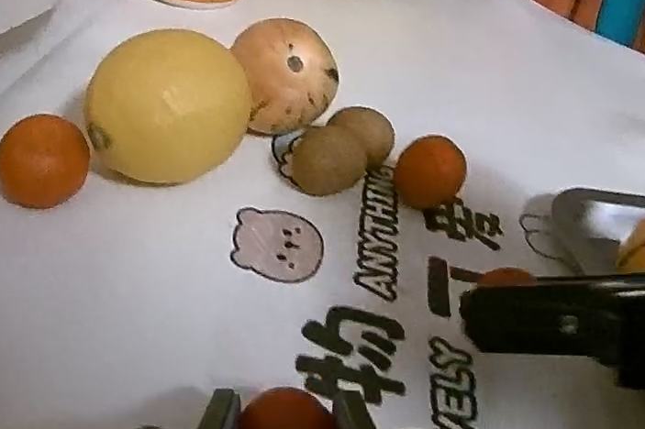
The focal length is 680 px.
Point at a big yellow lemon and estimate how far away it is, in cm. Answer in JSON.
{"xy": [169, 102], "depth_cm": 22.3}
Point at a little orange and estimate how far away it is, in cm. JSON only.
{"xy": [41, 159], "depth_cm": 21.4}
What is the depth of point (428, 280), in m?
0.244
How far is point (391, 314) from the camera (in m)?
0.225
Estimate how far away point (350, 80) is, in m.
0.367
